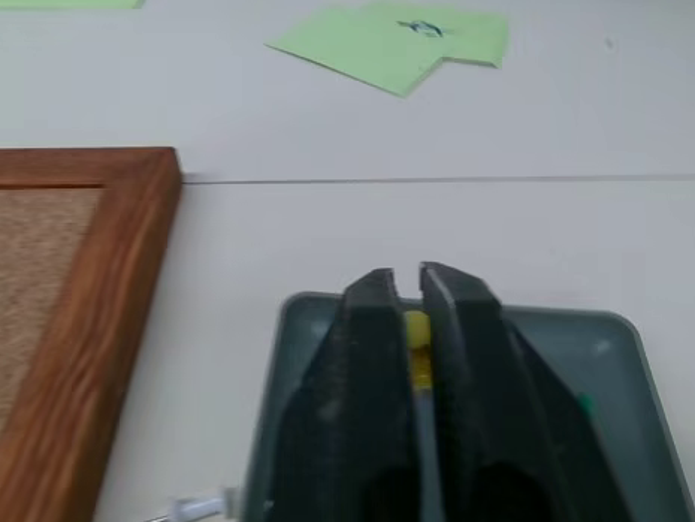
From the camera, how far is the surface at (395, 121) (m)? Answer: Approx. 0.234m
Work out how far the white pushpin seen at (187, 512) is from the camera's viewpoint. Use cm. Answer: Approx. 12.7cm
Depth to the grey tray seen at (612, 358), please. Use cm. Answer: Approx. 15.1cm
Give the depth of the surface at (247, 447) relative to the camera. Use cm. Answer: Approx. 13.8cm
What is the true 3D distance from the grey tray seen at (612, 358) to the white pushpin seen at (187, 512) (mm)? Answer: Approx. 107mm
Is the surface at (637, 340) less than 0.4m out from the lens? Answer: Yes
